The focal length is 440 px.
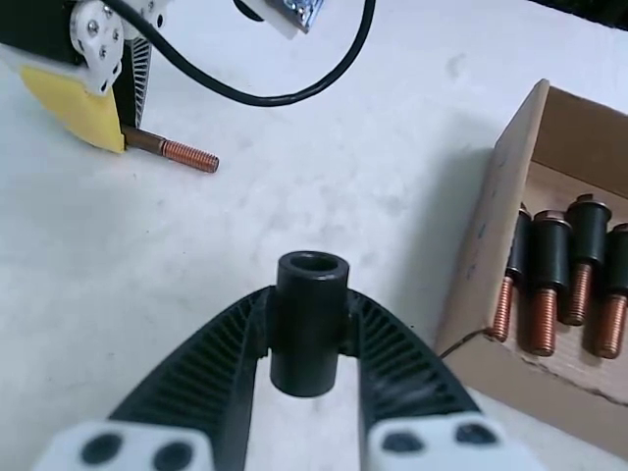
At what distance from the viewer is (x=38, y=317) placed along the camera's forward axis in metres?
0.182

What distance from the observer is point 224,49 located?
290mm

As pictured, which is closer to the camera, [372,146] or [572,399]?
[572,399]

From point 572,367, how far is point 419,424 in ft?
0.496

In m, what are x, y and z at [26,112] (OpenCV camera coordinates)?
(-0.163, -0.068, 0.242)

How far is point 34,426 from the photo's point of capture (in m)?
0.160

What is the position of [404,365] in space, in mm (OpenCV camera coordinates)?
(18, 28, 97)

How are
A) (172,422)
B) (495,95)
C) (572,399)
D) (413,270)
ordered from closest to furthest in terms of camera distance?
(172,422) → (572,399) → (413,270) → (495,95)

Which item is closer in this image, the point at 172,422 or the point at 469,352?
the point at 172,422

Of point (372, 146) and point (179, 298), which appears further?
point (372, 146)

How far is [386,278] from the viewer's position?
0.697 ft

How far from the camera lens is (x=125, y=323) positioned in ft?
0.607

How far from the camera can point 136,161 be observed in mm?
232

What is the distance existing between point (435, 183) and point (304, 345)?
0.505 feet

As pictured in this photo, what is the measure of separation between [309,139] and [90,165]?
0.381 feet

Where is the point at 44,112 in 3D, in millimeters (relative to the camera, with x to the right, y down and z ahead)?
(-154, -68, 244)

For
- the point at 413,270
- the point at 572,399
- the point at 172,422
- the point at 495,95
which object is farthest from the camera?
the point at 495,95

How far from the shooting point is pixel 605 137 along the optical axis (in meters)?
0.234

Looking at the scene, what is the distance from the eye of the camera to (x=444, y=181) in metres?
0.251

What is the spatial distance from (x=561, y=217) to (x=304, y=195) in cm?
12.9

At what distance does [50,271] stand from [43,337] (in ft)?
0.099

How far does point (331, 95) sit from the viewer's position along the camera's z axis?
278 millimetres

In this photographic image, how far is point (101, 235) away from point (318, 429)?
13.0cm
